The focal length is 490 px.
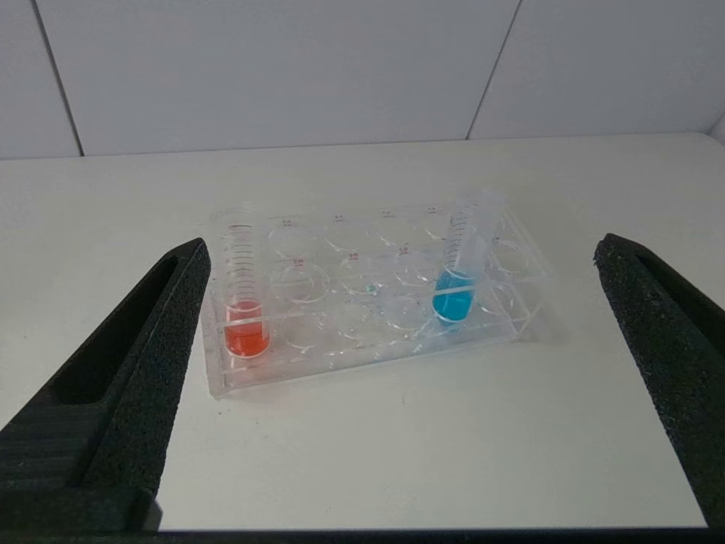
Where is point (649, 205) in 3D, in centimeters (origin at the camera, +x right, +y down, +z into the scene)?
(33.5, -7.7, 56.1)

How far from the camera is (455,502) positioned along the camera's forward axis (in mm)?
311

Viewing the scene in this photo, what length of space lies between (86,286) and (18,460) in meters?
0.349

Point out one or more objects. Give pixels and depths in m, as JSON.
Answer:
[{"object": "rack", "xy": [372, 295], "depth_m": 0.406}]

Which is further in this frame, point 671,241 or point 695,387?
point 671,241

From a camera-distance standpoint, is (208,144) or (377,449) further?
(208,144)

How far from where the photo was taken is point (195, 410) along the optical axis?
0.322m

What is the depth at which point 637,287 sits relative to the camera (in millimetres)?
100

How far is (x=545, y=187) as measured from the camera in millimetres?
548

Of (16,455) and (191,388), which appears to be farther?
(191,388)

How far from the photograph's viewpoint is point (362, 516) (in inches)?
11.72

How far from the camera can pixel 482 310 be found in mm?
418

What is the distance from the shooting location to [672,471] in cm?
35.0

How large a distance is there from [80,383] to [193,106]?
0.419 metres

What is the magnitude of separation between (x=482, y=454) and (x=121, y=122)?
1.340 ft

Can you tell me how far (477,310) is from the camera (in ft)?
1.368

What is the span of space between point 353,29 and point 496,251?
0.242 meters

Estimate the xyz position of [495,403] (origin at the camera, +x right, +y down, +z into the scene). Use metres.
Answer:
(0.099, 0.098, 0.364)
